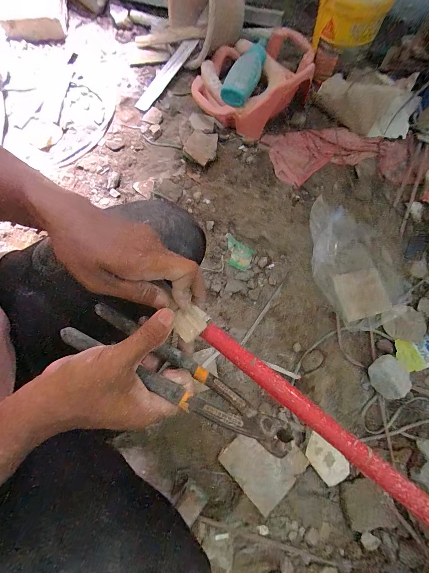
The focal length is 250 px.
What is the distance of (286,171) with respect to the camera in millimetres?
723

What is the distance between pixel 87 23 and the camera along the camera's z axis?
37.18 inches

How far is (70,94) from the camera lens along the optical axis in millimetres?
840

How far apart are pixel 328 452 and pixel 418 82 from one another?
34.90 inches

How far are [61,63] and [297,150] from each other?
0.882m

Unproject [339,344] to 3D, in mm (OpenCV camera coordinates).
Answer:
(292, 137, 586)

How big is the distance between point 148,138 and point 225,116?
248mm

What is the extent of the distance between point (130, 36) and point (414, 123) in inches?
39.84

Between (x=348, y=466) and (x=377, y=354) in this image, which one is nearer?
(x=348, y=466)

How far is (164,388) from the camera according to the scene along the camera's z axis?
0.703 feet

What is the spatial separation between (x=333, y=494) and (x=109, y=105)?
48.24 inches

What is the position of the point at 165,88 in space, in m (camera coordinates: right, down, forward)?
(-0.167, -0.677, 0.855)

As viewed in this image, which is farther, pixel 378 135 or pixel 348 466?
pixel 378 135

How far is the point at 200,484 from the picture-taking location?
0.512 metres

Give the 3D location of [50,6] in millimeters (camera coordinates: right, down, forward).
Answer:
(-597, -1016, 910)

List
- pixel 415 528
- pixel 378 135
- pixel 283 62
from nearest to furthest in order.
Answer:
1. pixel 415 528
2. pixel 378 135
3. pixel 283 62

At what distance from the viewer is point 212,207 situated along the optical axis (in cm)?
68.4

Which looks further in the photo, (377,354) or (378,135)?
(378,135)

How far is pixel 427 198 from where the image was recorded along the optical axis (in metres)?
0.652

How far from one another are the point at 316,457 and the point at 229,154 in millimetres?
796

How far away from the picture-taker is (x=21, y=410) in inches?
6.98

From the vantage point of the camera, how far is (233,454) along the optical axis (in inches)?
21.34

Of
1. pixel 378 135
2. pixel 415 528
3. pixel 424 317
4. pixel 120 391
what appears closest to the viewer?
pixel 120 391
